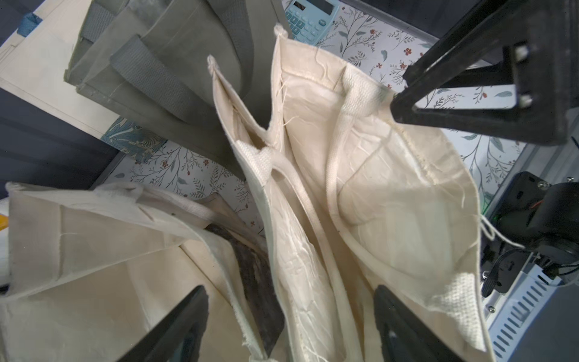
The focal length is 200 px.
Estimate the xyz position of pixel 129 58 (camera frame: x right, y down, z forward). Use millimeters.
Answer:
(-158, -113, 199)

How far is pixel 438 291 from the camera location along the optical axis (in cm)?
14.5

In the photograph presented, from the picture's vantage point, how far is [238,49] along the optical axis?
0.850ft

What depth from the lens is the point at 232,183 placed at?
0.457m

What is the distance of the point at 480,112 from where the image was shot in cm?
11.7

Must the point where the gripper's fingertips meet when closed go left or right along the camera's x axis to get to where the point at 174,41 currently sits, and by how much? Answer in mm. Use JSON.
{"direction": "left", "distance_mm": 119}

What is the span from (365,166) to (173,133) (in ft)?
0.829

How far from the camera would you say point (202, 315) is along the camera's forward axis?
0.091 m

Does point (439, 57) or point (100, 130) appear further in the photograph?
point (100, 130)

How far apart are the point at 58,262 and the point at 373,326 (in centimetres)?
31.7

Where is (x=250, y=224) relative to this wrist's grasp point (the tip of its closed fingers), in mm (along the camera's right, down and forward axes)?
(-83, 38, 337)

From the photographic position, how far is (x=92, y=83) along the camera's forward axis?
214 mm

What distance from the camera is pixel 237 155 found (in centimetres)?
14.3

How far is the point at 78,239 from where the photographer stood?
0.614ft

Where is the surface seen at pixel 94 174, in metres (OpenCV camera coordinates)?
(-0.494, -0.014, 0.513)

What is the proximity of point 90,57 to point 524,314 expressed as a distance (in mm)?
700

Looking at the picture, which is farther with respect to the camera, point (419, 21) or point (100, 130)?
point (419, 21)

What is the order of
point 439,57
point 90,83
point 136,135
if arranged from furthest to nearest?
point 136,135 → point 90,83 → point 439,57

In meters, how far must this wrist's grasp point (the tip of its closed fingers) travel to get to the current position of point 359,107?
0.143

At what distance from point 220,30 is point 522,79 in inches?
10.17

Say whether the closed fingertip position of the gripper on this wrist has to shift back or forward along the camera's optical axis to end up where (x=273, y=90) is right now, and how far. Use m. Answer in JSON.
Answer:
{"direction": "forward", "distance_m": 0.068}

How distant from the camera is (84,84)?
0.213 meters

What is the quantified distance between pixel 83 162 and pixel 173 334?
0.619 meters

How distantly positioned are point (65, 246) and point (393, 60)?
59.9 centimetres

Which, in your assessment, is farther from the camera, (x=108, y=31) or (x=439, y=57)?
(x=108, y=31)

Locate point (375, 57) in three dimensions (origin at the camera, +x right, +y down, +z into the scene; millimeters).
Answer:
(197, -264, 465)

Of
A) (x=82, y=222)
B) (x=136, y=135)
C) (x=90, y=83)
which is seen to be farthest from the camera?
(x=136, y=135)
